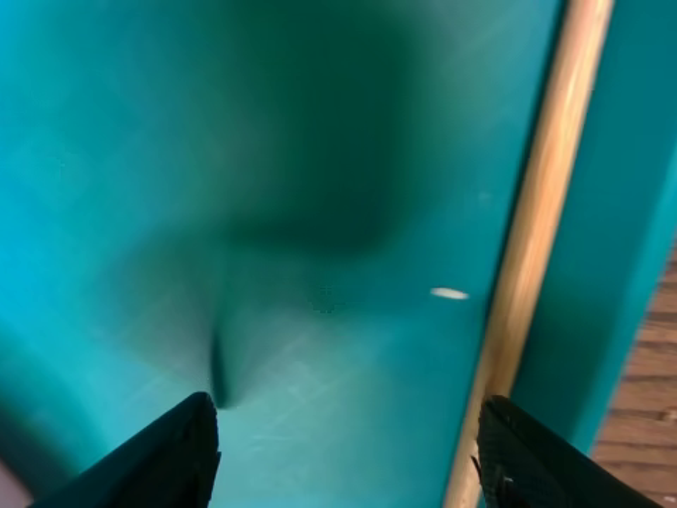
Depth to the teal tray seen at x=110, y=168, please. Measure in cm.
Answer: 8.5 cm.
Please report the distance between the lens and the surface at x=667, y=345. Measure in cm.
Answer: 10.1 cm.
In three-dimensional space, how far apart are the thin wooden stick seen at x=540, y=212 and the teal tray seen at x=110, y=168? Measure in cm.
Answer: 8.0 cm.
How far would I have to move to get from the surface at x=99, y=411 to the surface at x=287, y=428 in a straight line? Measure in cm.
Answer: 4.3 cm.
Estimate the true distance between the surface at x=578, y=455 and the surface at x=243, y=363. Measure in cm.
Answer: 6.6 cm.
Where along the depth axis is the thin wooden stick seen at x=540, y=212, counting from the camera? Measure in cm.
Answer: 8.3 cm.
